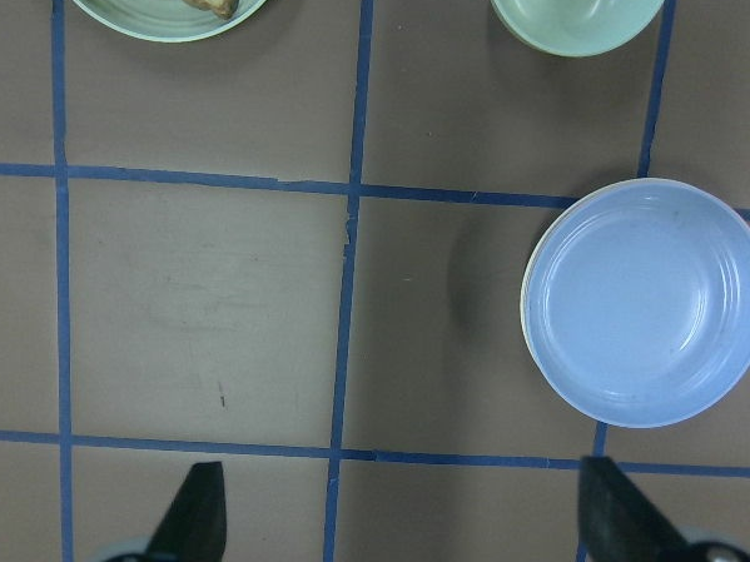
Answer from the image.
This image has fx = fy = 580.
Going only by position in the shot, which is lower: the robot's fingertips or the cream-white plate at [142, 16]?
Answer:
the robot's fingertips
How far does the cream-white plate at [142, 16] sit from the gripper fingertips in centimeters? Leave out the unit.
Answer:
42.4
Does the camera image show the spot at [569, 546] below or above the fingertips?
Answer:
below
